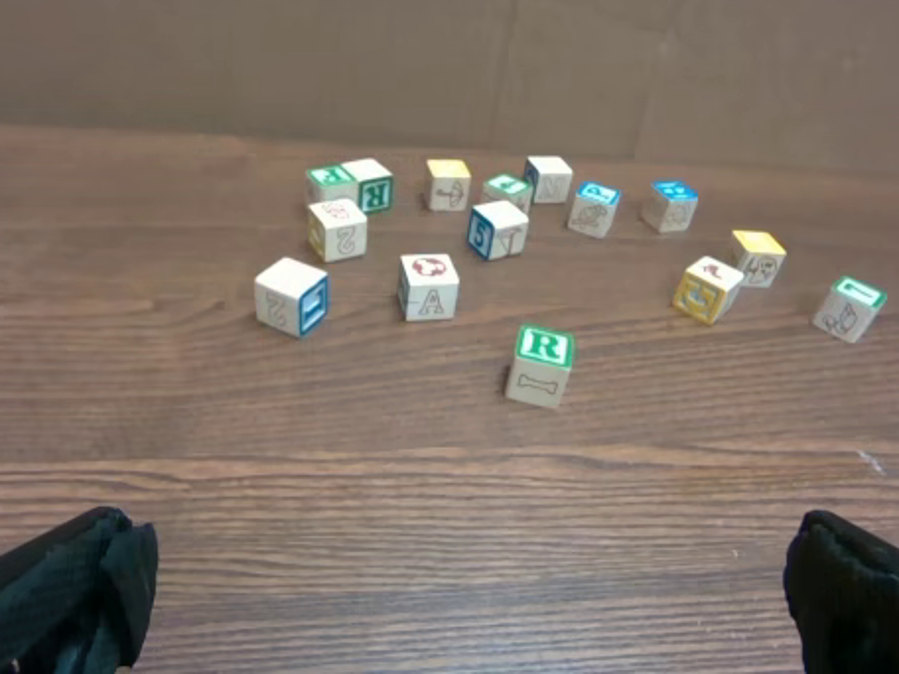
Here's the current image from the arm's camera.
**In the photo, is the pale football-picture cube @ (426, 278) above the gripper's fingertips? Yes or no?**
Yes.

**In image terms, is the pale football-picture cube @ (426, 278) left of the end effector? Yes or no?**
Yes.

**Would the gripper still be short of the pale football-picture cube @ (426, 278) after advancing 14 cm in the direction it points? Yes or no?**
Yes.

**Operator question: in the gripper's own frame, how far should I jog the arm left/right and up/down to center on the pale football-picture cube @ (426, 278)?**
1.3 cm to the left and 7.2 cm down.

